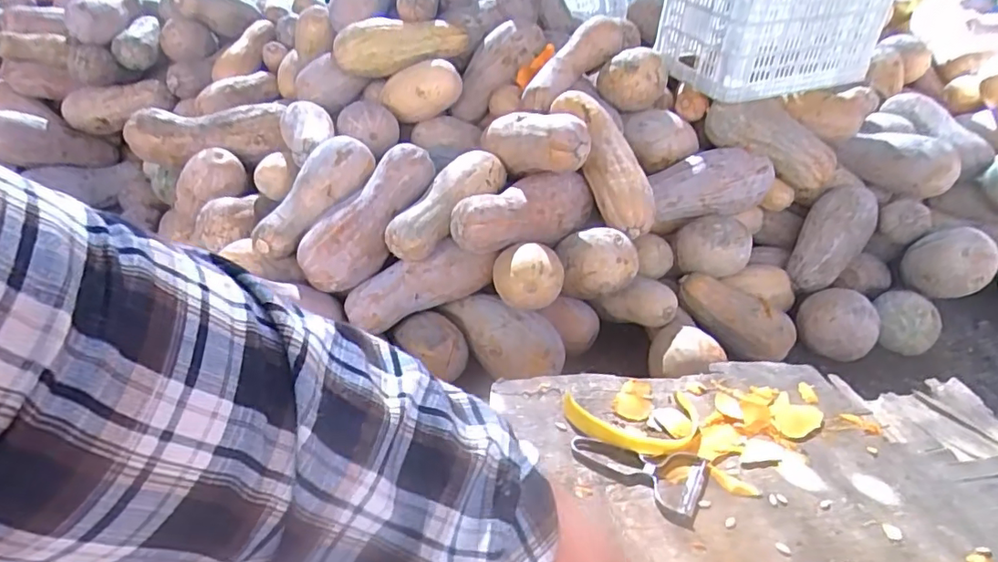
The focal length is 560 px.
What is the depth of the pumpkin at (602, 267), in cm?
127.9
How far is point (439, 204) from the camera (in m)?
1.23
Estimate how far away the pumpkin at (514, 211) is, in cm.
130.1
